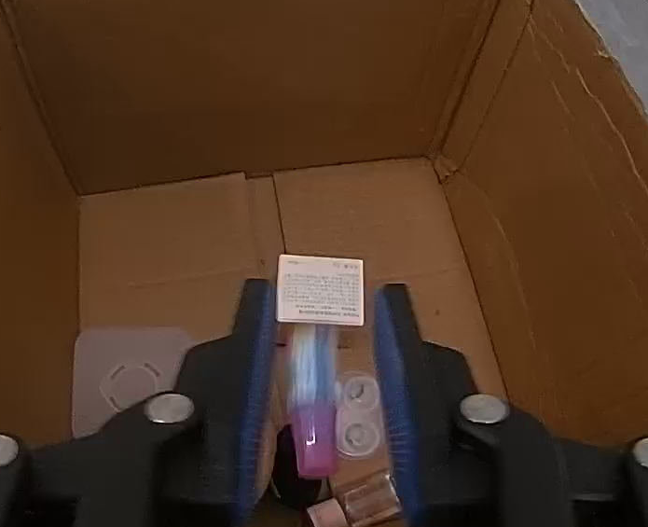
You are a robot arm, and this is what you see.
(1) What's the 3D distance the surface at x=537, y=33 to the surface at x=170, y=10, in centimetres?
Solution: 20.2 cm
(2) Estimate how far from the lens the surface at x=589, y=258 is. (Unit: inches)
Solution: 11.0 in
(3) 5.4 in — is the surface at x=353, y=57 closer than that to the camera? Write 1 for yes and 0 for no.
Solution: 0
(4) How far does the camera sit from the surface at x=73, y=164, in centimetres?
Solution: 37.2 cm
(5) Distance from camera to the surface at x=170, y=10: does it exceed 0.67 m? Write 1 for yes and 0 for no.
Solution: 0
